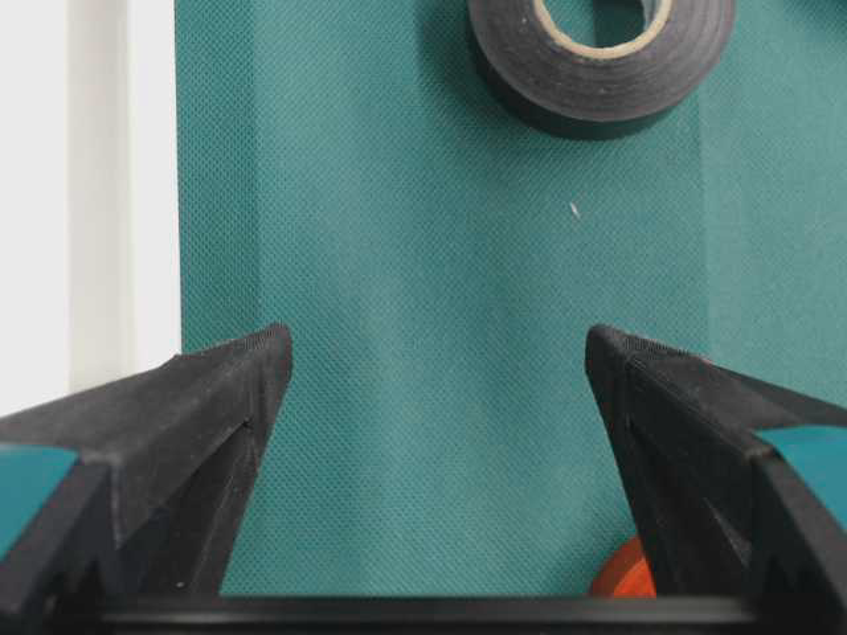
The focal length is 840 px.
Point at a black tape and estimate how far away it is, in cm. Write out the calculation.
Position in the image: (577, 91)
Edges: (481, 69), (711, 69)
Apparent size = 711 - 481 = 230 px
Real size ≈ 6.0 cm
Distance from the camera = focal length * real size / apparent size = 840 * 6.0 / 230 = 21.9 cm
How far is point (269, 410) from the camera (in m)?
0.154
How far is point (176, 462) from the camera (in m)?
0.112
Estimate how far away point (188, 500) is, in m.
0.135
